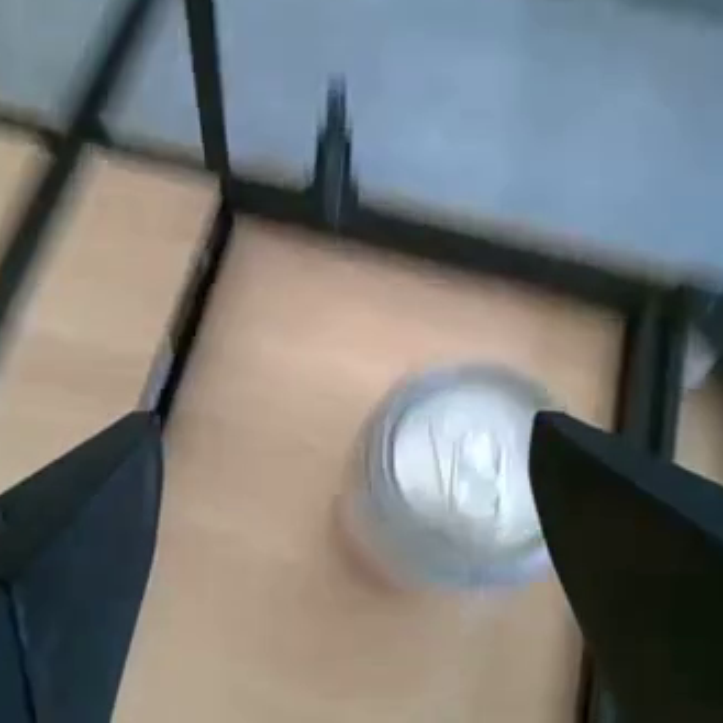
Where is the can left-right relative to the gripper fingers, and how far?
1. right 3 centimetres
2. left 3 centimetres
1. right 3 centimetres
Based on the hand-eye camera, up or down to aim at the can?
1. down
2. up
1. down
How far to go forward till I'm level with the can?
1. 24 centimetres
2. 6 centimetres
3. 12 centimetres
2. 6 centimetres
